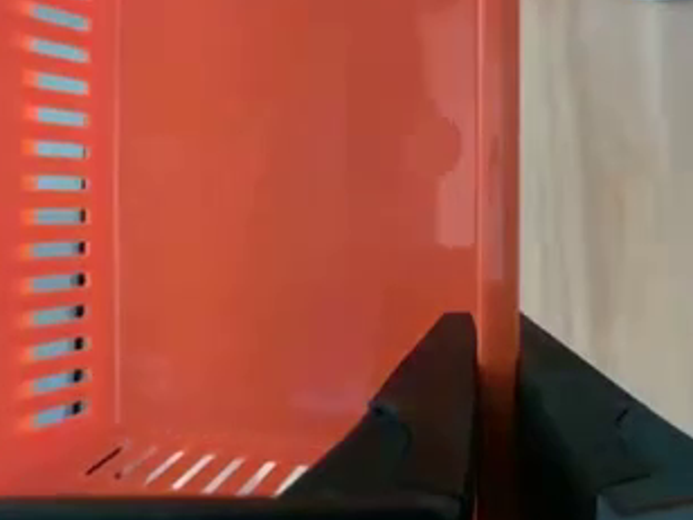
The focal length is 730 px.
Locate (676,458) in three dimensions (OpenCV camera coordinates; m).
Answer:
(0.029, 0.017, 0.062)

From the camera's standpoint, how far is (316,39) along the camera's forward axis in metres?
0.16

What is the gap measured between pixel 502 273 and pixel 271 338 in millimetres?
88

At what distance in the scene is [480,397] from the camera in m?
0.08

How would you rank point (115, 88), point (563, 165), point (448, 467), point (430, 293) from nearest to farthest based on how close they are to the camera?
point (448, 467), point (430, 293), point (115, 88), point (563, 165)

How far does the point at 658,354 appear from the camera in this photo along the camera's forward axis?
221 mm

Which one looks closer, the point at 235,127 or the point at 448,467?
the point at 448,467

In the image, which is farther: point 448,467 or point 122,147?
point 122,147

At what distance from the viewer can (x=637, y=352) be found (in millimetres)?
225

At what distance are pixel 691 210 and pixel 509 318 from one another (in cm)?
15.9

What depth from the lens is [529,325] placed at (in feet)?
0.32

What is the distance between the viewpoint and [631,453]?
0.06 m

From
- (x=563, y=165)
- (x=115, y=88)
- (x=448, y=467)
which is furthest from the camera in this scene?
(x=563, y=165)

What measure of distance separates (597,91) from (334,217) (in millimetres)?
127

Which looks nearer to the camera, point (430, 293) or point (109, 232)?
point (430, 293)

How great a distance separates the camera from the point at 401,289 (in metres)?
0.15

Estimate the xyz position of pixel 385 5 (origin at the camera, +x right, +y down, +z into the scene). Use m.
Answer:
(0.009, -0.054, 0.153)

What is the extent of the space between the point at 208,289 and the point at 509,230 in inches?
3.83

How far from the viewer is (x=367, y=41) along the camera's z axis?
0.506ft

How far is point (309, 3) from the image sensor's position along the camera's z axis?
158mm

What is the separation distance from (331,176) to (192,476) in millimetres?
71

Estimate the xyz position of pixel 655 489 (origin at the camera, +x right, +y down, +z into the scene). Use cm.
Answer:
(2.5, 1.8, 5.7)

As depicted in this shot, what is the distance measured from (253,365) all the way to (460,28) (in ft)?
0.28
